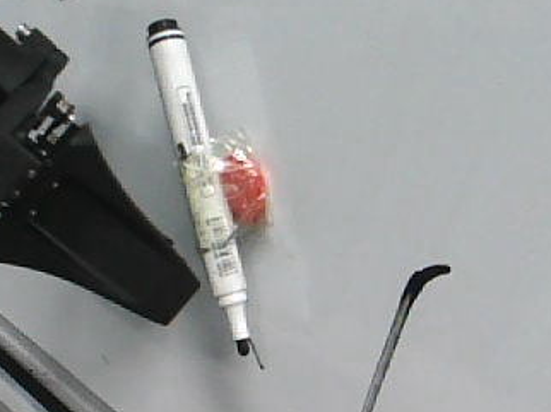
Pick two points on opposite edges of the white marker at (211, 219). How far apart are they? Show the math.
True size: about 13.5 cm
Endpoints: (162, 22), (246, 355)
Size in pixels = sqrt((246 - 162)^2 + (355 - 22)^2) = 343 px
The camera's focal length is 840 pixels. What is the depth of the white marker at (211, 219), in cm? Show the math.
Distance from the camera = focal length * true size / size in pixels = 840 * 13.5 / 343 = 33.1 cm
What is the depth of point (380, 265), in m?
0.296
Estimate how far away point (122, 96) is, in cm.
38.9
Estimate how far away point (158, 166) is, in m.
0.380
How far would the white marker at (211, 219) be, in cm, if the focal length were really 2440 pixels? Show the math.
Distance from the camera = focal length * true size / size in pixels = 2440 * 13.5 / 343 = 96.0 cm
